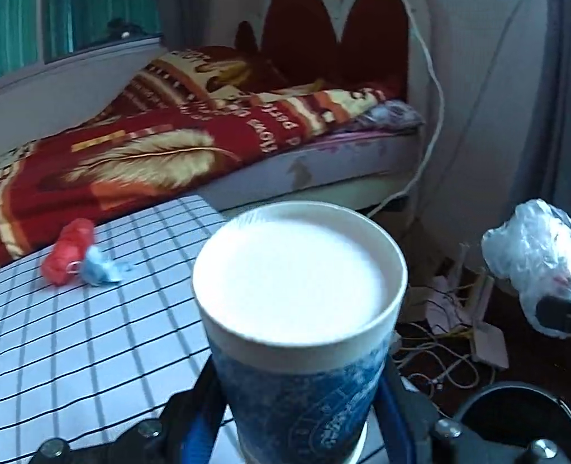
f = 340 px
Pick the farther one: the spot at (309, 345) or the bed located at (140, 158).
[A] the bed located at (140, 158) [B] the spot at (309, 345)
A
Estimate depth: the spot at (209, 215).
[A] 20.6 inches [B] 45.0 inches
A
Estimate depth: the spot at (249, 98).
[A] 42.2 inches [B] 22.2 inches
A
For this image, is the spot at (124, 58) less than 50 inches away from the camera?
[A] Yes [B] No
B
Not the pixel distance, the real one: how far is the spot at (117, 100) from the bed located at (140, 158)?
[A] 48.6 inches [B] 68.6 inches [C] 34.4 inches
A
